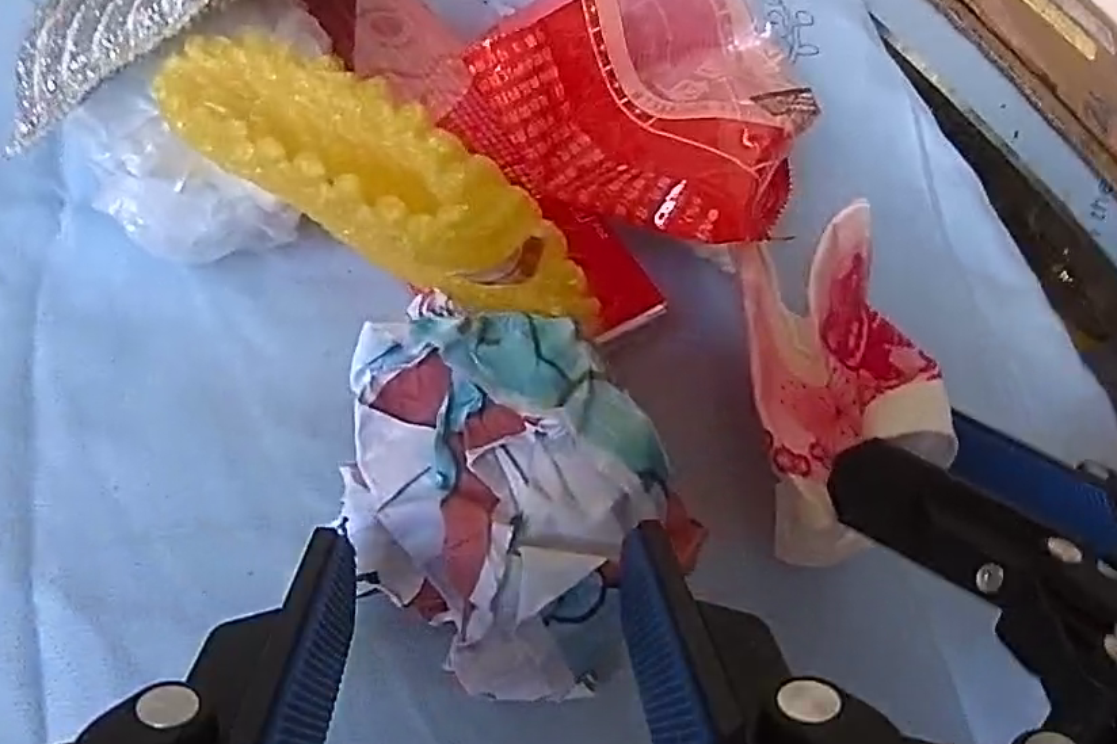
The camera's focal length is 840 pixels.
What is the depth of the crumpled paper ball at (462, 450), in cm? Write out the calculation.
Actual span ≈ 5.5 cm
Edges: (355, 346), (604, 588)
Span in the image = √((604 - 355)² + (588 - 346)²) = 347 px
Distance = focal length × actual span / span in the image = 840 × 5.5 / 347 = 13.3 cm
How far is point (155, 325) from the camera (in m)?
0.17
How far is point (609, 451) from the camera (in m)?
0.13
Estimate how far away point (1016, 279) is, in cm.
28.6
